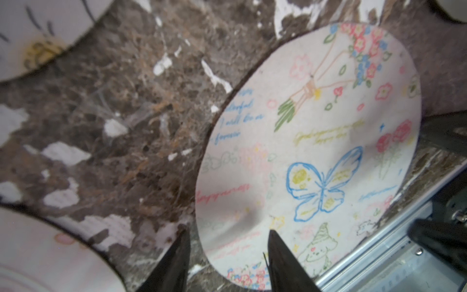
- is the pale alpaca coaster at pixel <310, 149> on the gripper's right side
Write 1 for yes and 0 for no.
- 1
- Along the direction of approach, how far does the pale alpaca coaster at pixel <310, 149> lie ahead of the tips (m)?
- Something like 0.026 meters.
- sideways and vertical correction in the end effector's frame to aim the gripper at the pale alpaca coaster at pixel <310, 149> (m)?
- The gripper should go 0.049 meters to the right and 0.041 meters up.
